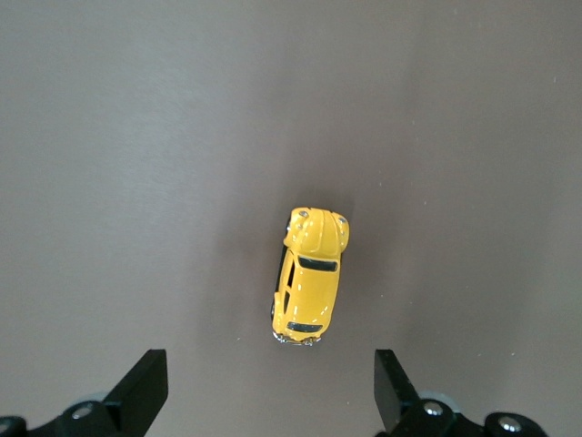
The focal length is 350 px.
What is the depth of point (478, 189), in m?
0.303
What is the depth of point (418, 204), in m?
0.297
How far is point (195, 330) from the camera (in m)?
0.283
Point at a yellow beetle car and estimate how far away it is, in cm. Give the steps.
Pixel: (316, 240)
Opposite edges: (293, 344), (322, 209)
Apparent span = sqrt((322 - 293)**2 + (344 - 209)**2) = 138 px
Actual span ~ 11.0 cm
Depth = focal length * actual span / apparent span = 350 * 11.0 / 138 = 27.9 cm
